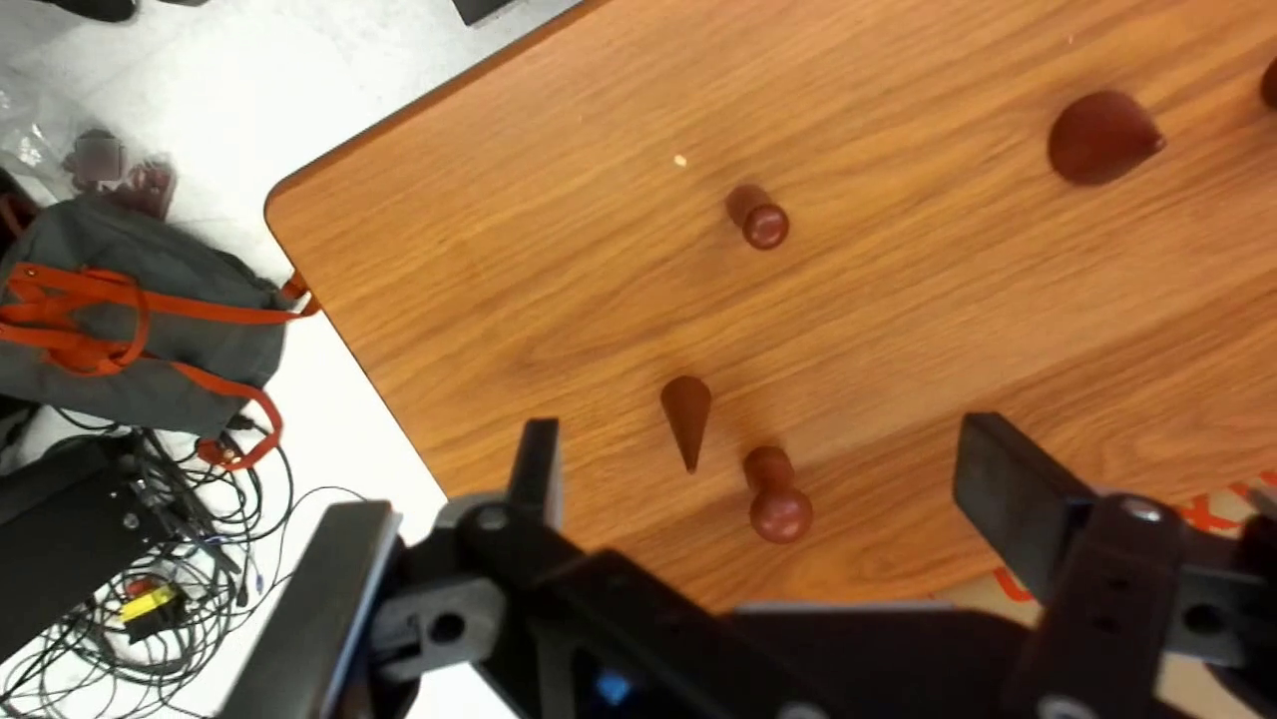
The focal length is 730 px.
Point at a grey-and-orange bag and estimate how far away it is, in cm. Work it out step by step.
Position in the image: (144, 321)
Edges: (106, 418), (170, 226)
Apparent size = √((170 - 106)² + (418 - 226)²) = 202 px
True size ≈ 29.0 cm
Distance = focal length × true size / apparent size = 730 × 29.0 / 202 = 104.8 cm
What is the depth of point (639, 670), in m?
0.08
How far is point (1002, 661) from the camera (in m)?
0.09
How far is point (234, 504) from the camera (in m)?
1.22
